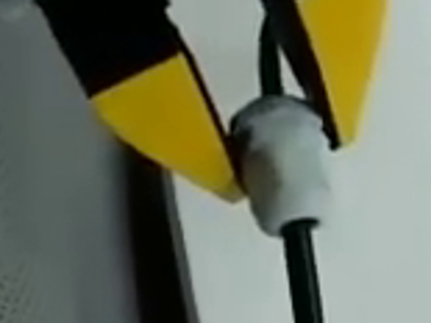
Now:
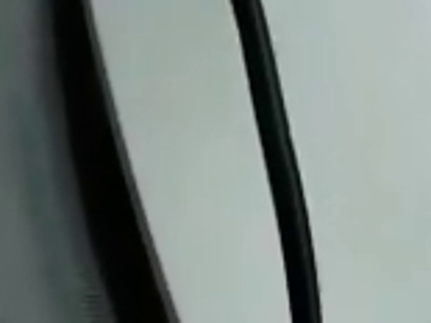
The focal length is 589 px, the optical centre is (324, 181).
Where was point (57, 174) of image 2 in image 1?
[132, 302]
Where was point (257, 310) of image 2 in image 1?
out of view
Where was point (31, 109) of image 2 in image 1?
[112, 238]
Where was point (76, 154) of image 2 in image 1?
[151, 285]
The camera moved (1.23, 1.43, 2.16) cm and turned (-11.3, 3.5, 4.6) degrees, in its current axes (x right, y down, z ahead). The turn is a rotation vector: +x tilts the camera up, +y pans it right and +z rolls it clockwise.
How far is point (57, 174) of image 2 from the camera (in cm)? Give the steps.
Same point in image 1: (132, 302)
Lens distortion: too large to triangulate
Depth by eye ≈ 21.7 cm
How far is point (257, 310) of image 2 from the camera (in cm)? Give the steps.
Same point in image 1: out of view, so can't triangulate
Depth by eye ≈ 22.8 cm
